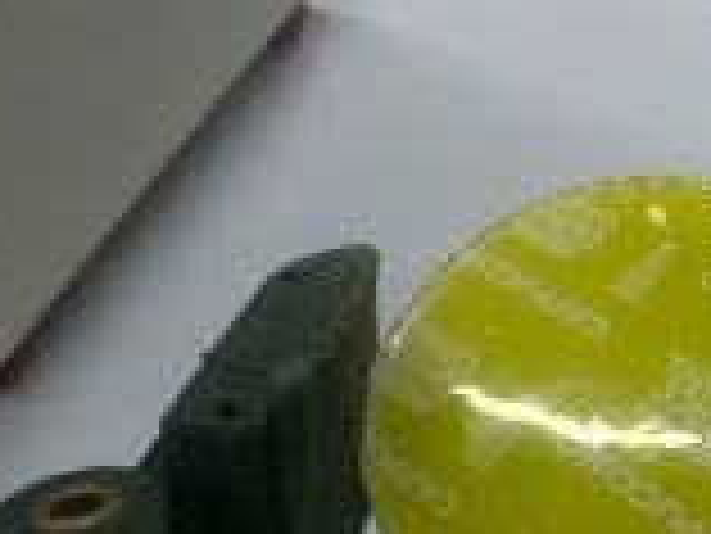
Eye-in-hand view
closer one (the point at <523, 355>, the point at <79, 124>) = point at <523, 355>
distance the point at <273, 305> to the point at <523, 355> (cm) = 2.3
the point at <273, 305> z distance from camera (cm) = 8.9
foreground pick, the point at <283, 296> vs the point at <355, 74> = point at <283, 296>
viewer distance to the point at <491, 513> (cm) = 7.2
